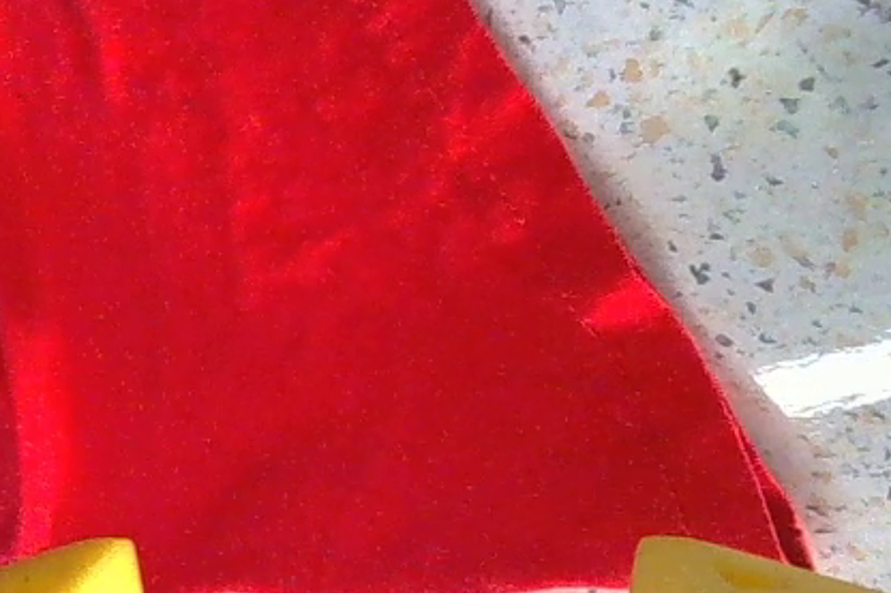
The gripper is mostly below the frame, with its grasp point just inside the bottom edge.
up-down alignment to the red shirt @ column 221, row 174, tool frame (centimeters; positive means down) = -1.1
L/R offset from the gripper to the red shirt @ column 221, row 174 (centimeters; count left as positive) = +3.3
